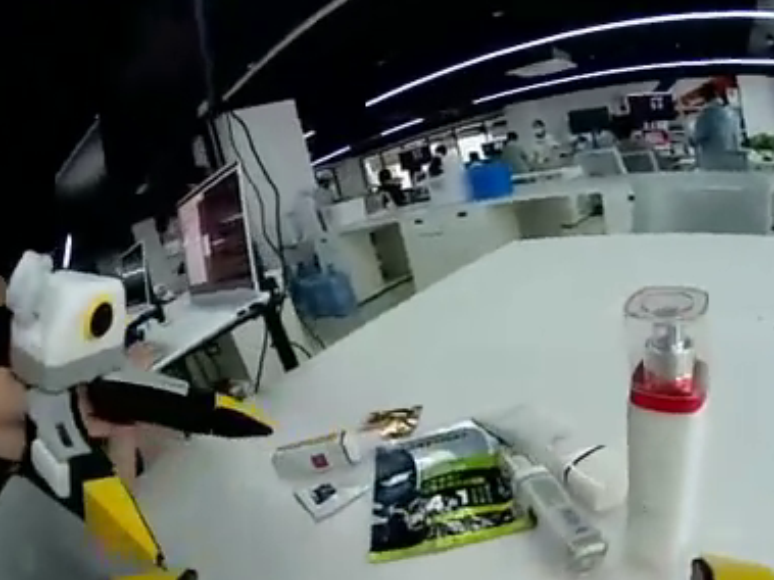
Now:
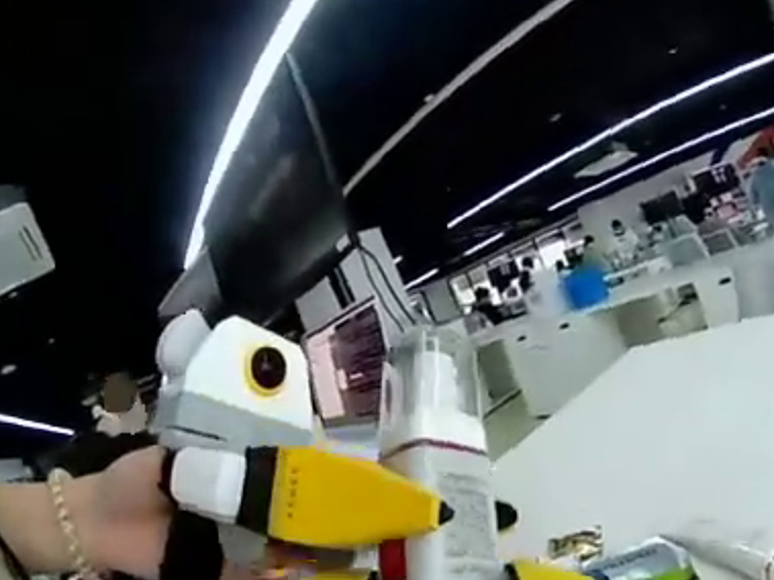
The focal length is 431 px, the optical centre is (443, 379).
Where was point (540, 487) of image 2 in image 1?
[382, 360]
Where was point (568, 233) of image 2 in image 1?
[491, 128]
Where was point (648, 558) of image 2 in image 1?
[456, 441]
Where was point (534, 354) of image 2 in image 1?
[427, 239]
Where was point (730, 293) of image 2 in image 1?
[631, 209]
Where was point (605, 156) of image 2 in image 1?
[543, 60]
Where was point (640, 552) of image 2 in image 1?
[448, 435]
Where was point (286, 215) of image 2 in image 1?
[165, 82]
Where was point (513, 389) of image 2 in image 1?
[409, 271]
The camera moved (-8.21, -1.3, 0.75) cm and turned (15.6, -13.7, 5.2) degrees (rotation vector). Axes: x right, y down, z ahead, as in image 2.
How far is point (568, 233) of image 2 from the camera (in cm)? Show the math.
Same point in image 1: (491, 128)
Lens distortion: too large to triangulate
Estimated depth ≈ 560.6 cm
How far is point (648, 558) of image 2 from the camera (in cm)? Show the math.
Same point in image 1: (456, 441)
Lens distortion: too large to triangulate
Estimated depth ≈ 35.8 cm
